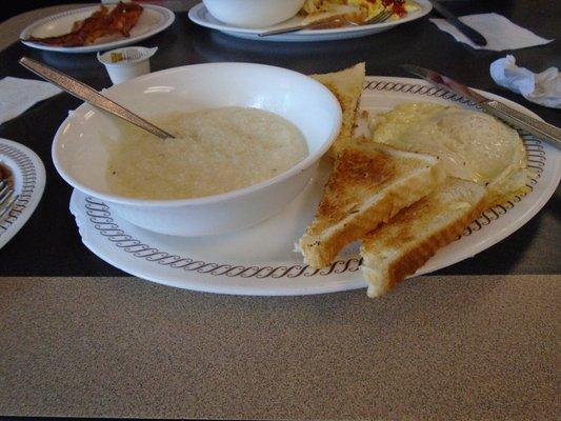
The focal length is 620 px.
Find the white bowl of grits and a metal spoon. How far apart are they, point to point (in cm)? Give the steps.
White bowl of grits: pixel (206, 149), depth ≈ 35.1 cm
Metal spoon: pixel (89, 95), depth ≈ 34.8 cm
Gap across the image ≈ 7.2 cm
Depth gap = 35.1 - 34.8 = 0.3 cm
Total distance = √(gap across the image² + depth gap²) = √(7.2² + 0.3²) = 7.2 cm
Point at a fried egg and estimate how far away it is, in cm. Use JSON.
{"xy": [458, 144], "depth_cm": 36.7}
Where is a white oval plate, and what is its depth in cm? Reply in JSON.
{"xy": [67, 19], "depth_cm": 65.8}
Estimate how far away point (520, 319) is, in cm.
28.3
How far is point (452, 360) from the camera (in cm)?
27.2
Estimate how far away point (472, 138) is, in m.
0.366
